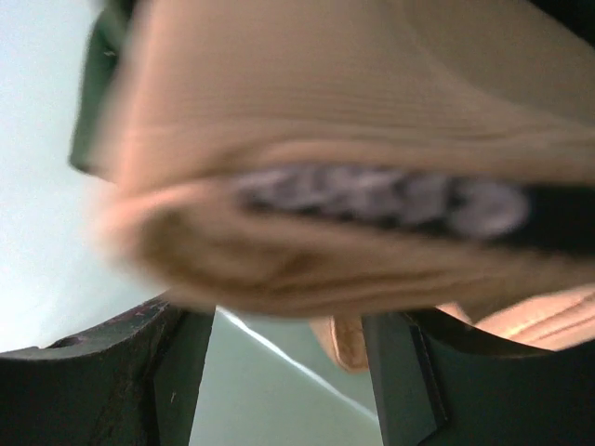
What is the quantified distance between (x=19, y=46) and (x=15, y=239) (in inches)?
5.50

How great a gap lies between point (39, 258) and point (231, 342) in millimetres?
110

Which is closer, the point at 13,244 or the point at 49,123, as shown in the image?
the point at 13,244

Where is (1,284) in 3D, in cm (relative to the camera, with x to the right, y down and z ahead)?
(-14.8, 2.9, 18.0)

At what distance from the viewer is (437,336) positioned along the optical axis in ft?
0.262

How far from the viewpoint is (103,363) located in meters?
0.063

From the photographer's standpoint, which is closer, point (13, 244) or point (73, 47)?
point (13, 244)

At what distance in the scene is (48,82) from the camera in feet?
0.853

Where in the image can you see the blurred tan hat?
(353, 139)

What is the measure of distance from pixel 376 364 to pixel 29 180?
0.318m

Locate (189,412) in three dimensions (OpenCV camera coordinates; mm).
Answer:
(-33, 56, 109)

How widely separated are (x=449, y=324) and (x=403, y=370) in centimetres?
1.6

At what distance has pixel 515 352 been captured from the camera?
66 millimetres

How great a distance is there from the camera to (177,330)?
0.097 meters

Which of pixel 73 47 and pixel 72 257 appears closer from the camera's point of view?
pixel 72 257

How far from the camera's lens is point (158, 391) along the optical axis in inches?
3.29

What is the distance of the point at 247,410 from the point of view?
0.176m

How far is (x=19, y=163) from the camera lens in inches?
11.27
